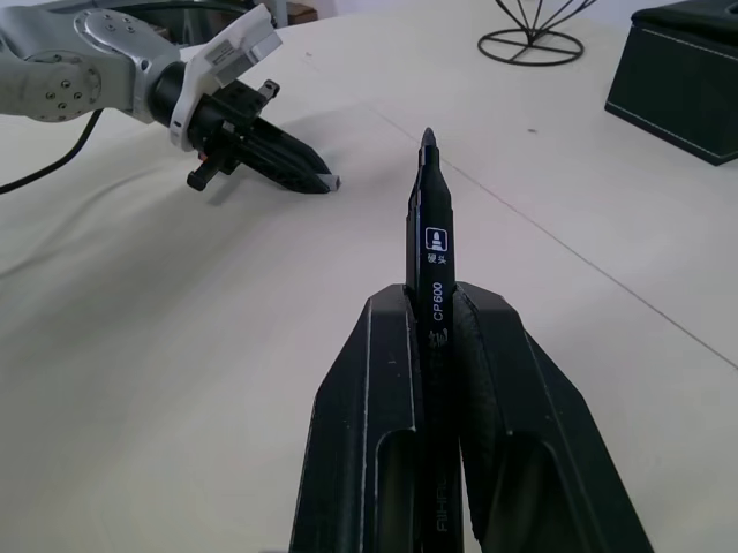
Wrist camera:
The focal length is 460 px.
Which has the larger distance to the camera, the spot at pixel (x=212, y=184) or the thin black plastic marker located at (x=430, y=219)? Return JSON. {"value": "spot at pixel (x=212, y=184)"}
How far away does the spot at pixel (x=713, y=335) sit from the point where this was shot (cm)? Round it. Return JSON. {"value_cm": 25}
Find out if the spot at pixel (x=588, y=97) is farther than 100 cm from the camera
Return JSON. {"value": false}
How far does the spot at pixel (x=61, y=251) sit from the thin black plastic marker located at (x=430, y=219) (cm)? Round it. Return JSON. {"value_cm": 32}
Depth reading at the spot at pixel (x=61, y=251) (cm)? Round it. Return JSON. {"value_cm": 32}
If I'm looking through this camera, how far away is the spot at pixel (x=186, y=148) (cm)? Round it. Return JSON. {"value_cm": 33}
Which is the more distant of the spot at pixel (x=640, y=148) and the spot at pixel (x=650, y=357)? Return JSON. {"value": "spot at pixel (x=640, y=148)"}
